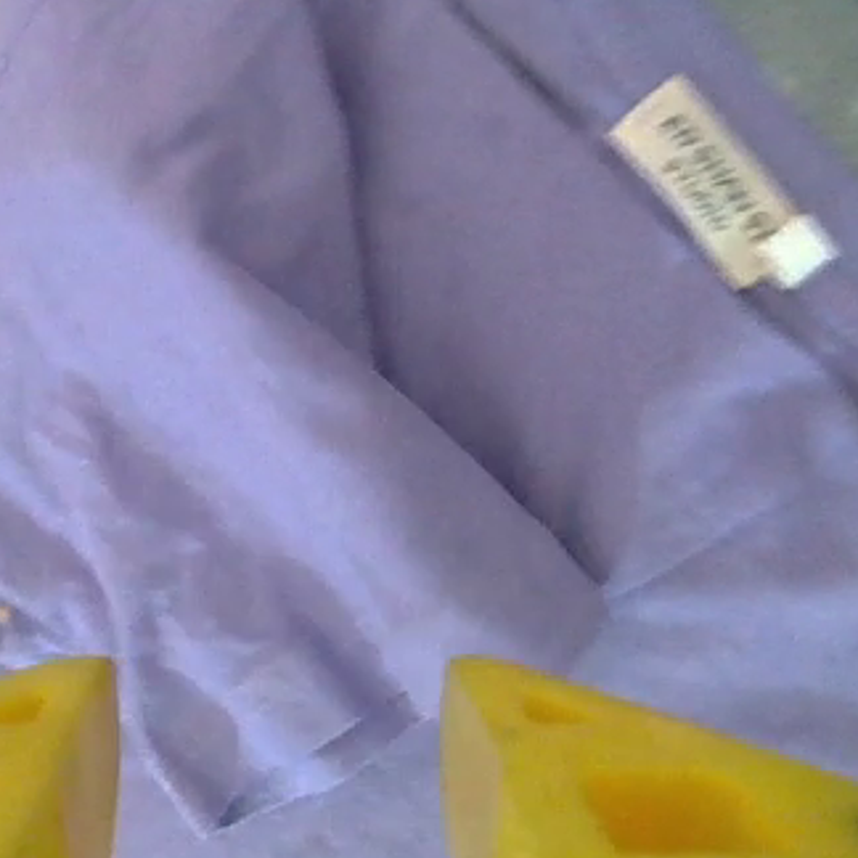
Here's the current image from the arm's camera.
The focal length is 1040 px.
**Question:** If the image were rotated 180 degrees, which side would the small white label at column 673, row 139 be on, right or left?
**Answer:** left

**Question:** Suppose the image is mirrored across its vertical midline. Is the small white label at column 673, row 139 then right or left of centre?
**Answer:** left

